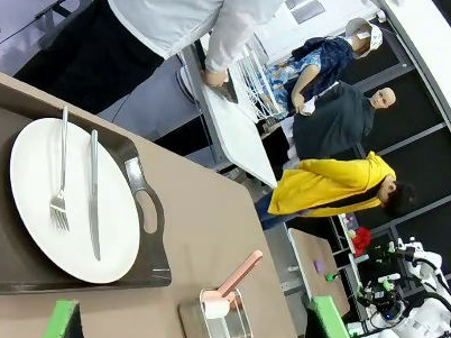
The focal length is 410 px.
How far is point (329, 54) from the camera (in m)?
2.47
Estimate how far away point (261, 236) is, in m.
1.29
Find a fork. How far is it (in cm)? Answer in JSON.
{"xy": [57, 206], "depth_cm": 53.2}
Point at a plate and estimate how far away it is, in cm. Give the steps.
Position in the image: (37, 145)
Endpoints: (34, 121), (114, 280)
Size in pixels = sqrt((114 - 34)^2 + (280 - 121)^2) = 178 px
True size ≈ 25.0 cm
Distance = focal length * true size / size in pixels = 410 * 25.0 / 178 = 57.6 cm
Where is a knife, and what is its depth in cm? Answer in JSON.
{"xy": [94, 134], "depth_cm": 64.5}
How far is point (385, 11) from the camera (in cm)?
359.9
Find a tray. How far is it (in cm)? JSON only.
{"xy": [5, 263], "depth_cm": 43.5}
